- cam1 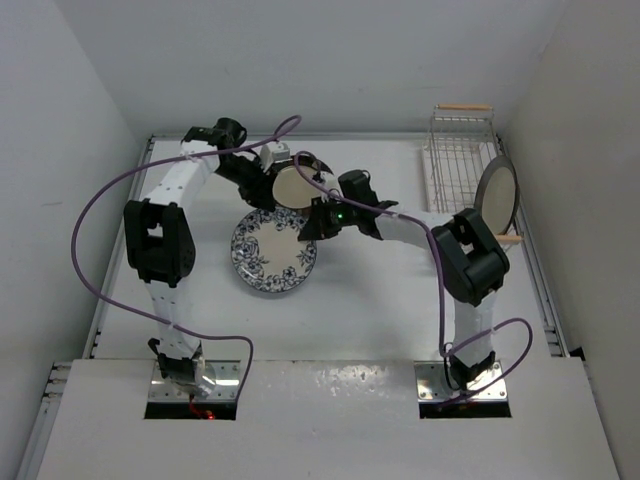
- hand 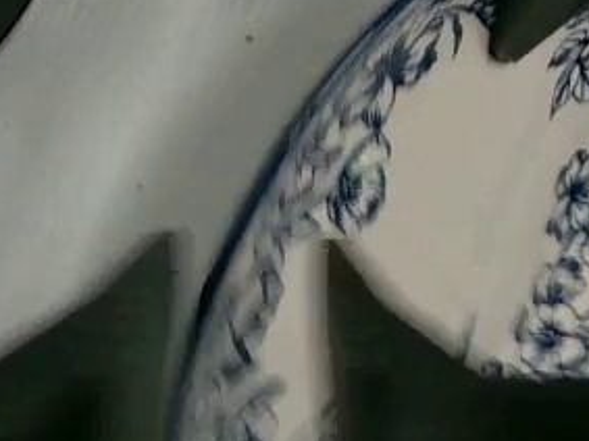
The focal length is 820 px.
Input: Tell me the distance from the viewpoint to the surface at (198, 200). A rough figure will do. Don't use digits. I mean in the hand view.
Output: Two hundred eighty-five millimetres.
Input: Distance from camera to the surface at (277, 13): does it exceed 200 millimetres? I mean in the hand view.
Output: Yes.
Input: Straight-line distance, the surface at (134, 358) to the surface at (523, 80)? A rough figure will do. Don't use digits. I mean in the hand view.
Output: One hundred sixty-eight millimetres.
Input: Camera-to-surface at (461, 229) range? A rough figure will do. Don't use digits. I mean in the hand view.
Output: Two hundred fifty millimetres.
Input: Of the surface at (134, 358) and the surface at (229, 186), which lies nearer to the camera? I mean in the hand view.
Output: The surface at (134, 358).
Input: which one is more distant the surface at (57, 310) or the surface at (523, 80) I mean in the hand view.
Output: The surface at (57, 310).
